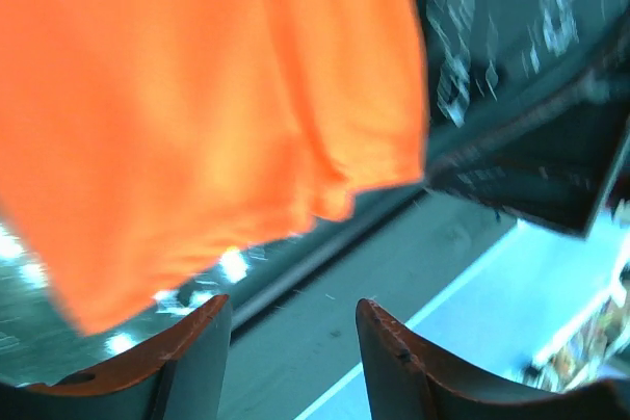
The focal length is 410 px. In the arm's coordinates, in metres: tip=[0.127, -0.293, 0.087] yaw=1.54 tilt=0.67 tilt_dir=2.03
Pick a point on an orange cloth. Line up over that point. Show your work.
Orange cloth: at (148, 135)
Where the gripper would land: (212, 229)
Error right in the image ≈ -0.021 m
Error up in the image ≈ 0.048 m
Image right, in the arm's axes = (cos(yaw), sin(yaw)) = (cos(1.54), sin(1.54)) = (0.031, 1.000)
Image up, in the arm's axes = (-sin(yaw), cos(yaw)) = (-1.000, 0.031)
Move = error right × image right + error up × image up = -0.021 × (0.031, 1.000) + 0.048 × (-1.000, 0.031) = (-0.049, -0.020) m
Goal = tip + move = (0.127, -0.293) + (-0.049, -0.020) = (0.078, -0.313) m
Distance to move = √((-0.049)² + (-0.020)²) = 0.053 m
Lined up already (within 0.02 m)? 0.053 ≥ 0.02, so no
